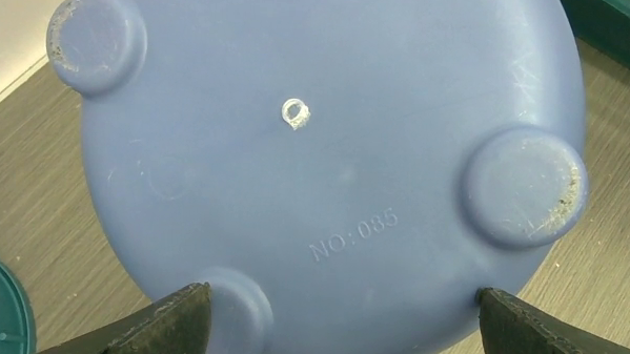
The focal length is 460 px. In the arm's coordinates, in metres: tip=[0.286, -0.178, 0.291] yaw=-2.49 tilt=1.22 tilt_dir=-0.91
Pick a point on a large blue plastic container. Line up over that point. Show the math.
Large blue plastic container: pixel (327, 165)
Spot straight below the gripper: (344, 295)
Error right in the image ≈ -0.005 m
Error up in the image ≈ 0.038 m
Image right, in the arm's axes = (cos(yaw), sin(yaw)) = (cos(-2.49), sin(-2.49)) = (-0.795, -0.606)
Image up, in the arm's axes = (-sin(yaw), cos(yaw)) = (0.606, -0.795)
Move = error right × image right + error up × image up = -0.005 × (-0.795, -0.606) + 0.038 × (0.606, -0.795) = (0.027, -0.027) m
Target = tip + move = (0.286, -0.178) + (0.027, -0.027) = (0.313, -0.205) m
Distance to move = √(0.027² + (-0.027)²) = 0.038 m
Lined up already (within 0.02 m)? 0.038 ≥ 0.02, so no
